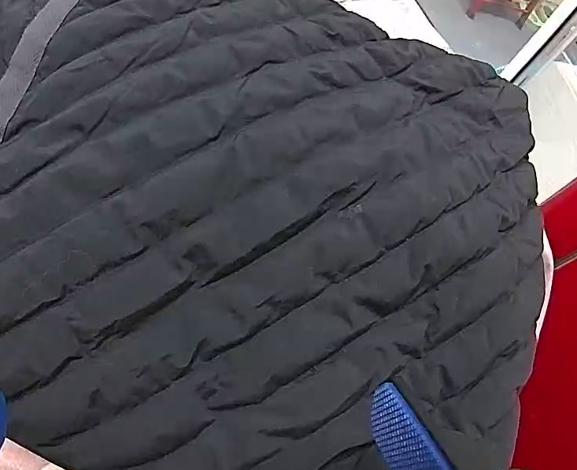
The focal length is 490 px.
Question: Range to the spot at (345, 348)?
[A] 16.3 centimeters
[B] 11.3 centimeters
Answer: [A] 16.3 centimeters

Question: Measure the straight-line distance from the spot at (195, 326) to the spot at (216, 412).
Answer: 2.9 centimeters

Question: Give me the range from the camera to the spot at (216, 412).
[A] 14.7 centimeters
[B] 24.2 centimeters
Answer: [A] 14.7 centimeters

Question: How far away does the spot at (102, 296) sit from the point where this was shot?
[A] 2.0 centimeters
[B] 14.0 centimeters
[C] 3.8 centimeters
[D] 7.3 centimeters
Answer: [B] 14.0 centimeters

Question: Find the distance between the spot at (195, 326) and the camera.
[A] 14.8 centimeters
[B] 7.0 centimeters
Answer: [A] 14.8 centimeters

